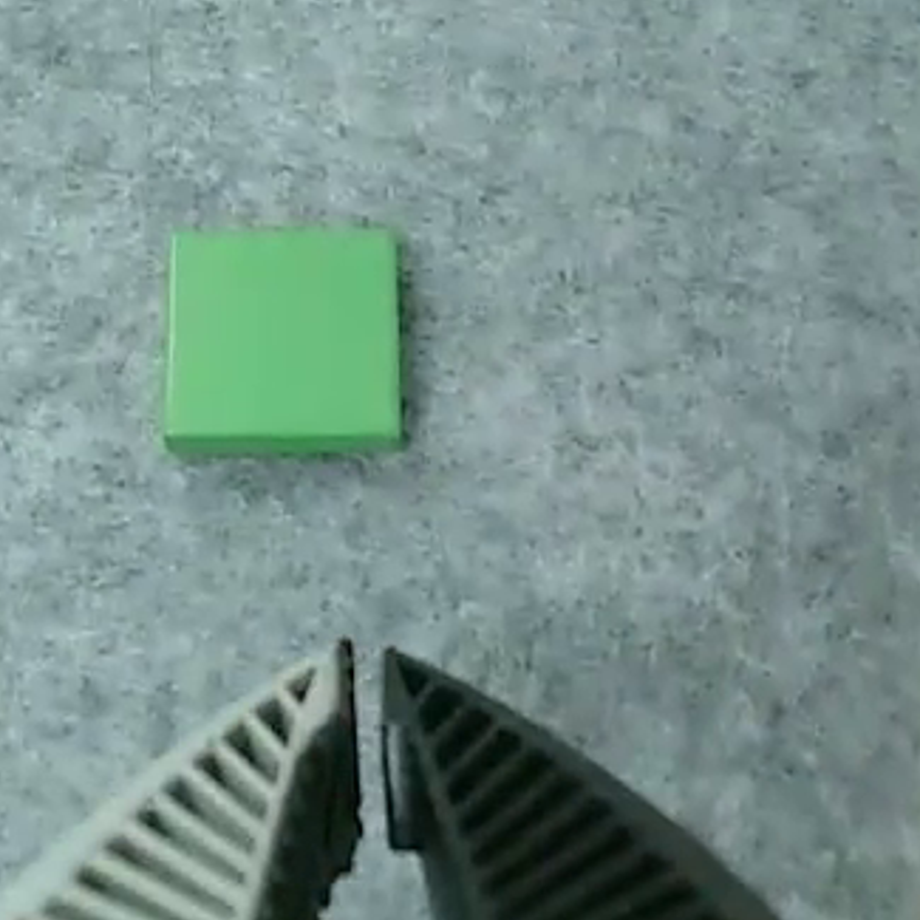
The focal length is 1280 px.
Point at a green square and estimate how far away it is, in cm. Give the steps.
Location: (278, 343)
Opposite edges: (168, 341), (403, 341)
Size in the image = 403 - 168 = 235 px
Real size ≈ 3.5 cm
Depth = focal length × real size / size in the image = 1280 × 3.5 / 235 = 19.1 cm
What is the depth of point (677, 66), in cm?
22.2
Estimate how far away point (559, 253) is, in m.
0.209
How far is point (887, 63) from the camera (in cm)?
22.7
